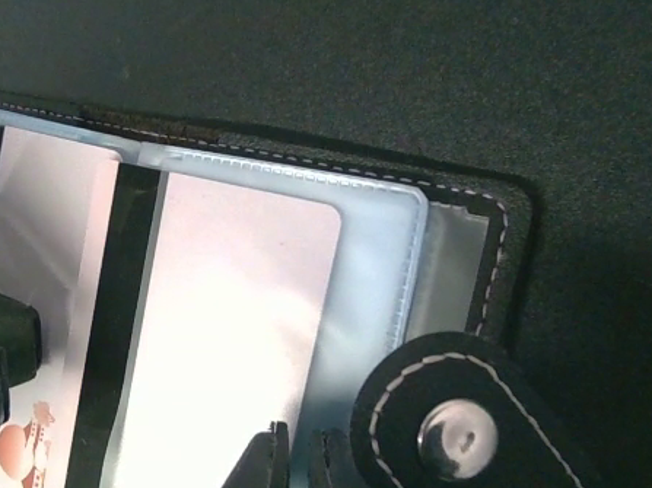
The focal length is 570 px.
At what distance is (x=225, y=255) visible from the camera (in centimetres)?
10.2

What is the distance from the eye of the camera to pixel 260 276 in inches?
3.88

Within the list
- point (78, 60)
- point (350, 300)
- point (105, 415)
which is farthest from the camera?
point (78, 60)

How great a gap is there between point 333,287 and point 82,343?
0.059 meters

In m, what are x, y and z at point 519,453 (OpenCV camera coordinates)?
(0.022, 0.024, 0.066)

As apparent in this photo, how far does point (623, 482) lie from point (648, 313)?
0.081 ft

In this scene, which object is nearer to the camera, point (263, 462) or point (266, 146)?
point (263, 462)

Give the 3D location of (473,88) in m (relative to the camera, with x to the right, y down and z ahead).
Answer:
(0.024, -0.025, 0.095)

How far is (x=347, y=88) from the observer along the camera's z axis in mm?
105

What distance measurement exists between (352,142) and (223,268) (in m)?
0.032

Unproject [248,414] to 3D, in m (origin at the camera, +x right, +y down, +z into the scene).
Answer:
(-0.014, 0.030, 0.098)

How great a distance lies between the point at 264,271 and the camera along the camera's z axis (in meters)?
0.098

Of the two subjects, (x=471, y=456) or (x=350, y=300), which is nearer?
(x=471, y=456)

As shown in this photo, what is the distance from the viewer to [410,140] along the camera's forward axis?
3.92 inches

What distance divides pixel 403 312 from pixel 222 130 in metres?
0.054

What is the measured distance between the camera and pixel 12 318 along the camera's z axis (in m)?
0.114

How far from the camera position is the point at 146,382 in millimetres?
108

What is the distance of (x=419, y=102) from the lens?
3.90 inches

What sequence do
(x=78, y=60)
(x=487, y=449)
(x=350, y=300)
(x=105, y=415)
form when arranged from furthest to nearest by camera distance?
(x=78, y=60), (x=105, y=415), (x=350, y=300), (x=487, y=449)

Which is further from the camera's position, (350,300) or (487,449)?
(350,300)

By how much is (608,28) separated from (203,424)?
92 mm

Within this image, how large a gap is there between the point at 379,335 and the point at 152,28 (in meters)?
0.086

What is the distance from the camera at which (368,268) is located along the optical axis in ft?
0.297
